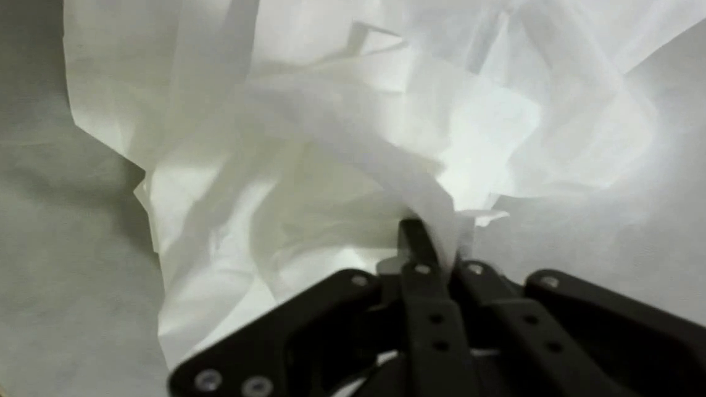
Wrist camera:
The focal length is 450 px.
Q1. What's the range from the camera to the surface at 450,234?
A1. It's roughly 14.8 centimeters from the lens.

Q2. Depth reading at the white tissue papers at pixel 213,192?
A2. About 21.0 centimeters from the camera.

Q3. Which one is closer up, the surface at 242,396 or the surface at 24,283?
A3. The surface at 242,396 is nearer the lens.

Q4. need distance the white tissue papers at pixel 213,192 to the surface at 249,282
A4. They're about 4.5 centimeters apart.

